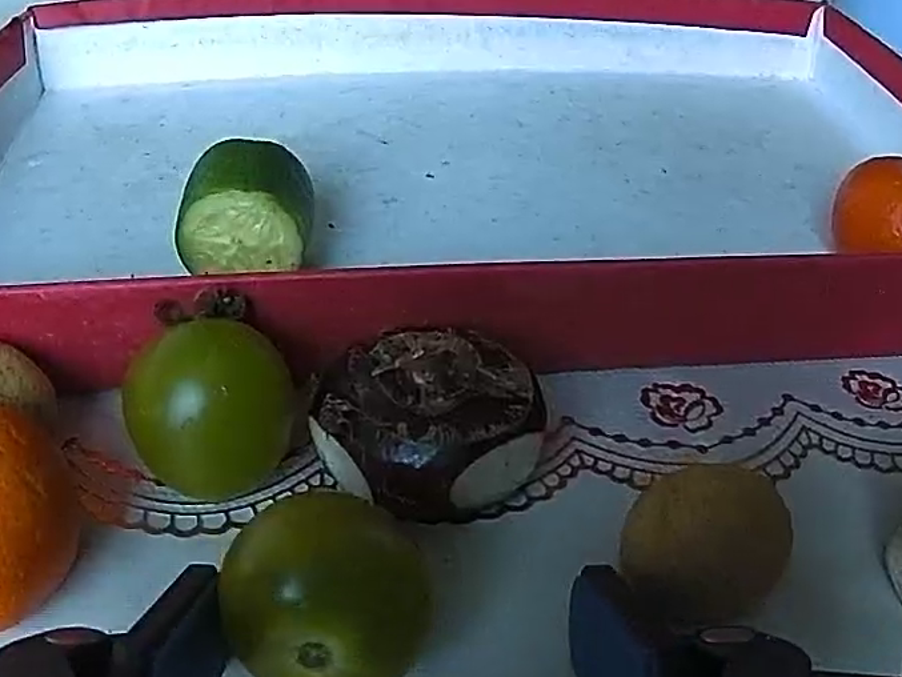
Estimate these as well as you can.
Q: If the screen darkens row by row starting at the bottom, which of the dark half-peeled fruit @ (428, 420) or the green fruit @ (325, 595) goes dark first?
A: The green fruit.
Q: Reading the image line by line, starting at the top like a page of text, which of the green fruit @ (325, 595) or the dark half-peeled fruit @ (428, 420) comes earlier?
A: The dark half-peeled fruit.
